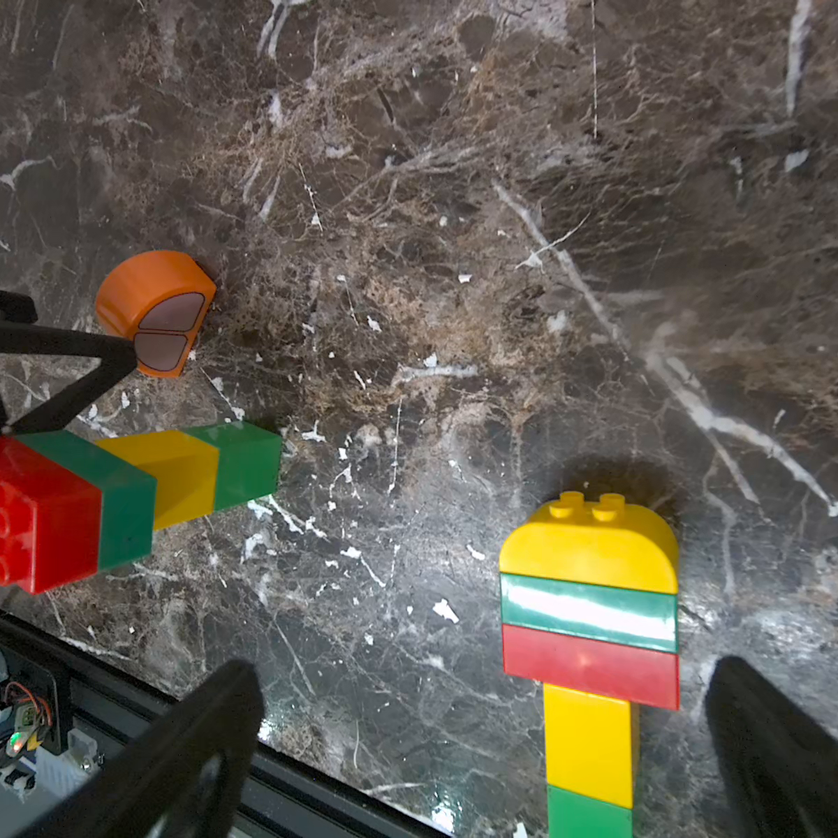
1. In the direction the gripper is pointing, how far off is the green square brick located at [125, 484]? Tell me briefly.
About 8.5 cm, forward only.
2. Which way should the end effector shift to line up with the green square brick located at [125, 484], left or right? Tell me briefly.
The green square brick located at [125, 484]? left.
